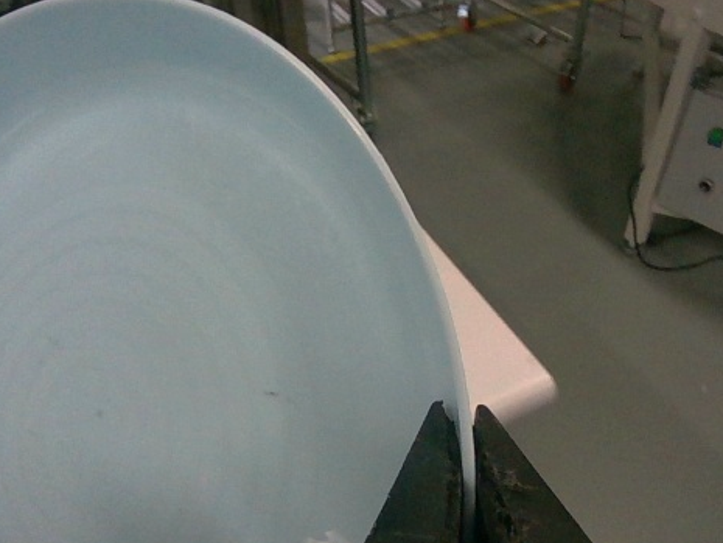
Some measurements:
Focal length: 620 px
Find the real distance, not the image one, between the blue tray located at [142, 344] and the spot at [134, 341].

Roughly 0.1 in.

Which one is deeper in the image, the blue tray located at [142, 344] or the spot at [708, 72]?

The spot at [708, 72].

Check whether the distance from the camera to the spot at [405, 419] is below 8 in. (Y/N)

Y.

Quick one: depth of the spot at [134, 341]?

Roughly 5.4 in.

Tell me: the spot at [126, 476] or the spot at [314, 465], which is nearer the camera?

The spot at [314, 465].

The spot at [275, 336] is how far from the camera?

Roughly 4.9 in.

